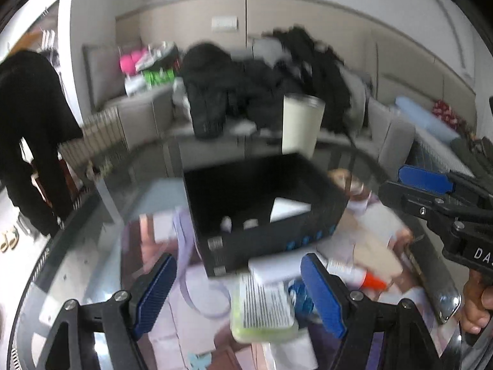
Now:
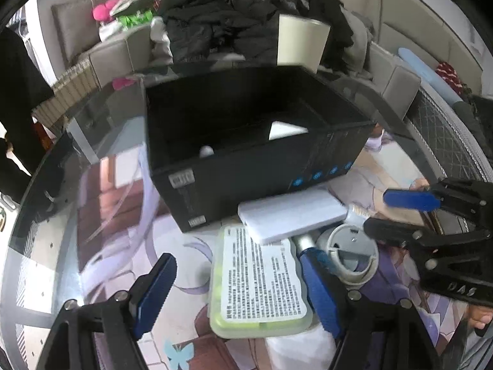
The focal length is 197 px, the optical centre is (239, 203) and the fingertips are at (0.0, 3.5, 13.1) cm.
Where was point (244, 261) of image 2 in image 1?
[253, 295]
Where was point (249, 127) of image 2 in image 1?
[258, 201]
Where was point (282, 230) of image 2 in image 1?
[278, 276]
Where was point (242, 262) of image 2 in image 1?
[252, 296]
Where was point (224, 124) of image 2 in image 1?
[238, 199]
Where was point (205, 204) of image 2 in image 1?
[226, 259]
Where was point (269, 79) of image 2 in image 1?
[273, 165]
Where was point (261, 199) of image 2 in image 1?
[264, 255]
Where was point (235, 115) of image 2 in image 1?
[247, 192]
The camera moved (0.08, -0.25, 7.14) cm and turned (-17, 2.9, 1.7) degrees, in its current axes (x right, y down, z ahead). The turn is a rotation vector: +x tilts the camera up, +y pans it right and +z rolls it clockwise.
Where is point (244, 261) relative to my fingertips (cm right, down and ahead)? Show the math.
Match in image 1: (253, 295)
Lens distortion: too large to triangulate
Estimated depth ≈ 11.2 cm
Right of the camera = (x - centre x) · depth / focal length = (244 - 239) · 11.2 / 197 = 0.3 cm
Down from the camera = (y - centre y) · depth / focal length = (261 - 203) · 11.2 / 197 = 3.3 cm
From the fingertips = (right, down, depth) - fingertips = (0.3, 3.3, 11.2) - (0.0, 3.5, 13.1) = (0.3, -0.2, -1.9) cm
Between the fingers? yes
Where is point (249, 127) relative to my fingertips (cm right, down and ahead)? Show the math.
Match in image 1: (258, 201)
Lens distortion: too large to triangulate
Estimated depth ≈ 21.9 cm
Right of the camera ≈ 1.2 cm
Down from the camera ≈ -8.9 cm
From the fingertips = (right, down, depth) - fingertips = (1.2, -8.9, 21.9) - (0.0, 3.5, 13.1) = (1.2, -12.4, 8.8) cm
Between the fingers? no
